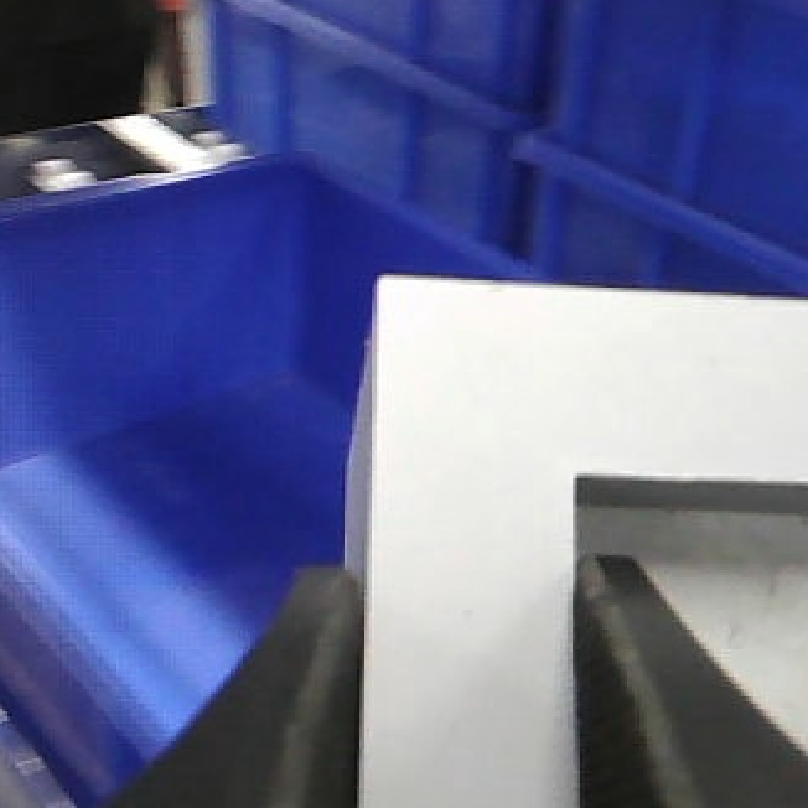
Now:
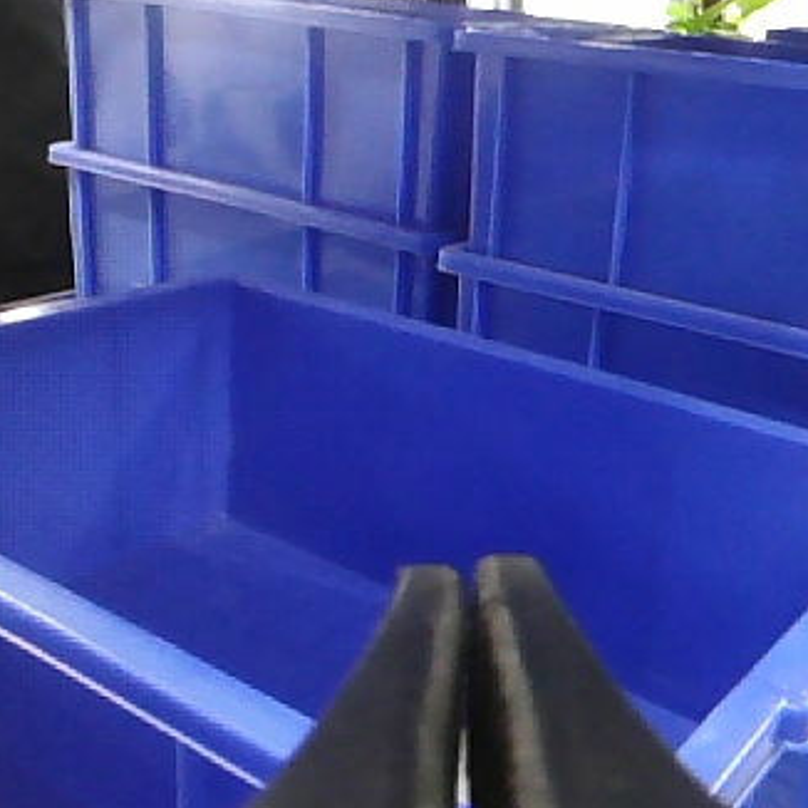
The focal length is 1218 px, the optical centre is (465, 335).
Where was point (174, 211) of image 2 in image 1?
[297, 45]
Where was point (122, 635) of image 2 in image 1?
[62, 581]
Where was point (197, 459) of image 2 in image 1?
[263, 322]
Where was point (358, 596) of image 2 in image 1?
hidden
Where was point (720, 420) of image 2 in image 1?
hidden
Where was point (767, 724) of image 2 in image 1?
hidden
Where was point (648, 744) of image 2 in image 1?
on the gripper
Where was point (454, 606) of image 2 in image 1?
on the gripper
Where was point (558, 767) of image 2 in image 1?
on the gripper
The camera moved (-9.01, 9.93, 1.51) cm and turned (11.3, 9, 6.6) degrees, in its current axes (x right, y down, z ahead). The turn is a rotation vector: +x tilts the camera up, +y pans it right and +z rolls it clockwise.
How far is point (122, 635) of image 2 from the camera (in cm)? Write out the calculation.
Same point in image 1: (62, 581)
Lens distortion: small
With the camera's turn undone = (62, 581) rotated by (-11.3, -9, -6.6) degrees = (-150, 937)
Parallax in y = 937 − 635 = 302 px
Pixels from centre = 937 − 335 = 602 px
Depth = (focal length × move down − pixels from centre × move ahead) / parallax = (1218 × 9.93 − 602 × 1.51) / 302 = (12094.74 − 909.02) / 302 = 11185.72 / 302 = 37.0 cm
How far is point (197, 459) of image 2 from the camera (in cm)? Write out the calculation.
Same point in image 1: (263, 322)
Lens distortion: small
With the camera's turn undone = (263, 322) rotated by (-11.3, -9, -6.6) degrees = (67, 606)
Parallax in y = 606 − 459 = 147 px
Pixels from centre = 606 − 335 = 271 px
Depth = (focal length × move down − pixels from centre × move ahead) / parallax = (1218 × 9.93 − 271 × 1.51) / 147 = (12094.74 − 409.21) / 147 = 11685.53 / 147 = 79.5 cm
